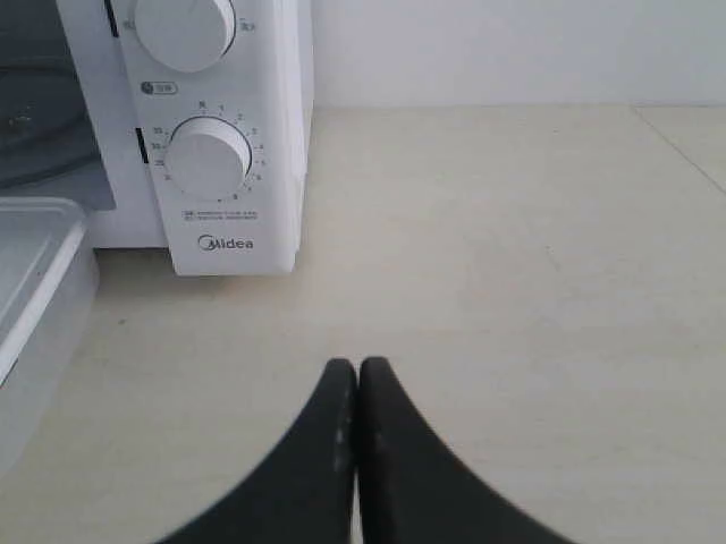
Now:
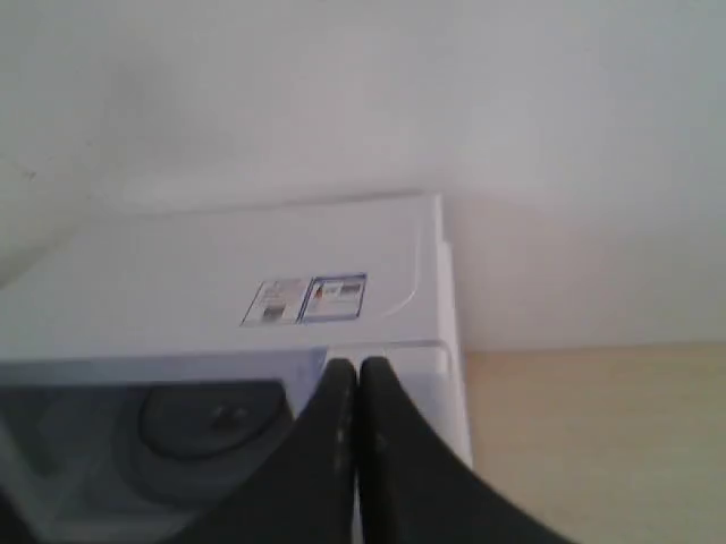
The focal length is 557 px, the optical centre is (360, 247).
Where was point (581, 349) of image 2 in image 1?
[437, 105]
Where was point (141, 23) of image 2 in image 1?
out of view
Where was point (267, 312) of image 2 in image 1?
out of view
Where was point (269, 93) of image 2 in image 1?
out of view
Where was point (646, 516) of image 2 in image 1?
[484, 216]
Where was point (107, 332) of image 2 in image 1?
out of view
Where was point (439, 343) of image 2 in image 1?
out of view
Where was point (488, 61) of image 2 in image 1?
out of view
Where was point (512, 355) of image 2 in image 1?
[365, 108]
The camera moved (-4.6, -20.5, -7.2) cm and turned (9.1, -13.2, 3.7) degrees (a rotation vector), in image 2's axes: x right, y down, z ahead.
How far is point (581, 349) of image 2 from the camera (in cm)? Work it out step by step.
In image 1: (437, 105)
Lens distortion: small
Without the rotation = (437, 105) rotated by (-9.1, 13.2, -3.7) degrees = (563, 182)
Shift in y = 182 - 349 = -167 px
Pixels from centre = 182 - 247 = -65 px
Depth = (focal length * move down - pixels from centre * move ahead) / shift = (557 * (-20.5) - (-65) * (-7.2)) / (-167) = (-11418.5 - 468) / (-167) = -11886.5 / (-167) = 71.2 cm
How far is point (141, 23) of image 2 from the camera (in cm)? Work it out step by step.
In image 1: out of view, so can't triangulate
Depth by eye: about 59.1 cm
